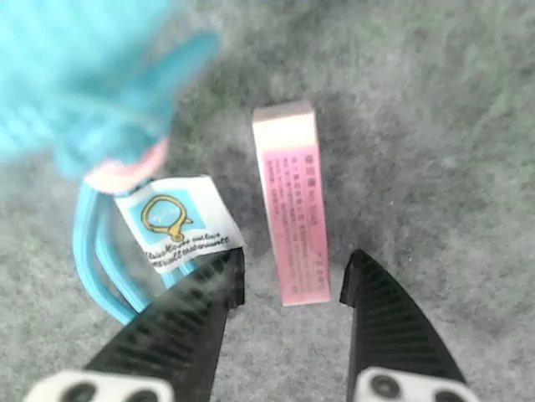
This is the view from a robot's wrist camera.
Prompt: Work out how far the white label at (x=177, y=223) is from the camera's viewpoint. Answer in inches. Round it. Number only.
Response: 5

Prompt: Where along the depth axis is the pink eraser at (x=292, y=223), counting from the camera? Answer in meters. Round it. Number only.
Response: 0.11

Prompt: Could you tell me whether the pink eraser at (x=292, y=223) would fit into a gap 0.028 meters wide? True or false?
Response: True.

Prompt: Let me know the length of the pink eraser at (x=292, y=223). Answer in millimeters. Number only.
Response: 63

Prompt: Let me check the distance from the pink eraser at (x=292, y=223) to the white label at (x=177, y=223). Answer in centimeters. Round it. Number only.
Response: 4

